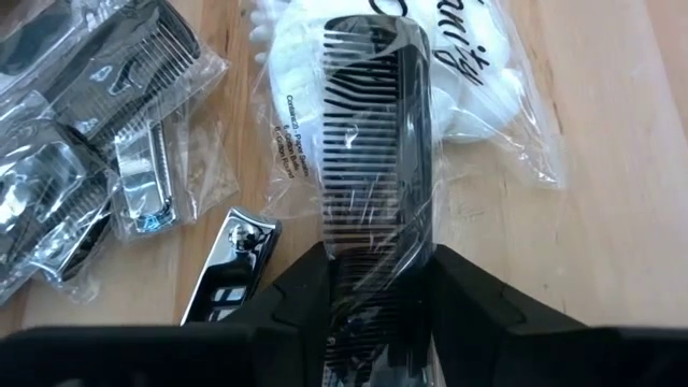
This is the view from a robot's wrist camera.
Q1. Would the right arm have the shorter reach to the nail clipper, if arms stood at the photo's left and right edges? Format: JSON
A1. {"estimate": "no"}

Q2. To separate the white packet at (473,75) from the nail clipper by inserting the gripper between them, on which side of the white packet at (473,75) does it enter in the image, left or right? Format: JSON
A2. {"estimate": "left"}

Q3. If this image were projected onto a see-through screen, is the white packet at (473,75) on the right or left for viewers on the projector's side? Format: JSON
A3. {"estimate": "right"}

